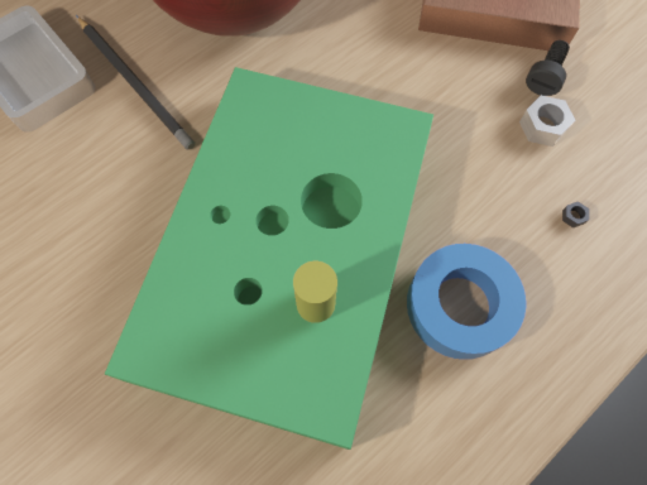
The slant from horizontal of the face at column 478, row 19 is 88°.
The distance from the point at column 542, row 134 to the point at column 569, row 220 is 56 mm.
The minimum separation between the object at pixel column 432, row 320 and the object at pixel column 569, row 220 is 53 mm.
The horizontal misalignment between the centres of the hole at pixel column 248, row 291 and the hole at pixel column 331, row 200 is 66 mm.
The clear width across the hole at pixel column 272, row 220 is 18 mm.
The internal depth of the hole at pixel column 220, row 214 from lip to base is 6 mm.
